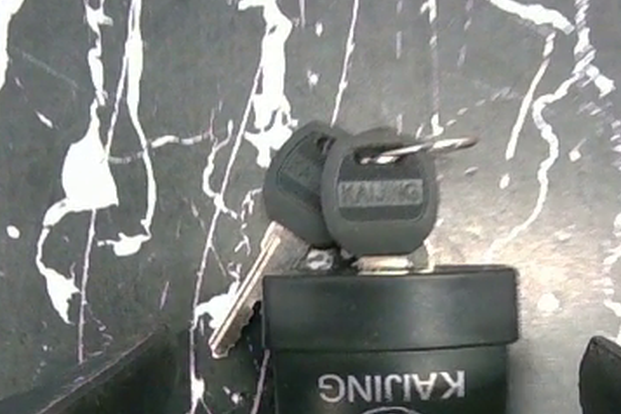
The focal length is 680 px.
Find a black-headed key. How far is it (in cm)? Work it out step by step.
Pixel: (378, 204)
Endpoints: (322, 193), (439, 193)
Size in the image = 439 - 322 = 117 px
True size ≈ 2.6 cm
Depth = focal length · true size / size in the image = 680 · 2.6 / 117 = 15.1 cm
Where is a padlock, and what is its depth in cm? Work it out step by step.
Pixel: (388, 364)
Endpoints: (273, 380), (506, 372)
Size in the image = √((506 - 273)² + (380 - 372)²) = 233 px
True size ≈ 5.1 cm
Depth = focal length · true size / size in the image = 680 · 5.1 / 233 = 14.9 cm
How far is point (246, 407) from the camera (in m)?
0.170
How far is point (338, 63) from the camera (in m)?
0.178
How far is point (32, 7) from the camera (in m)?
0.173
